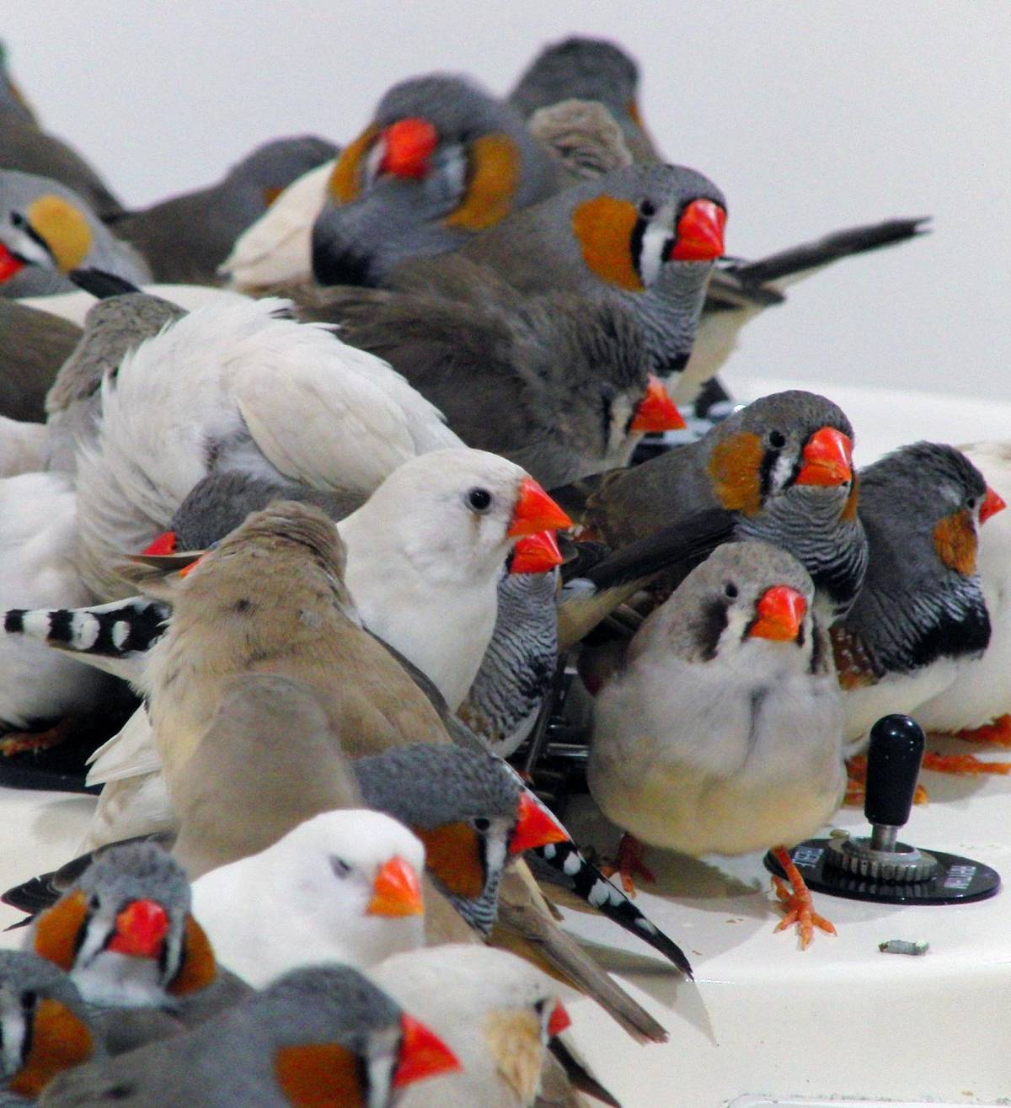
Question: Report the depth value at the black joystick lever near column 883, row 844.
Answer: 37 cm.

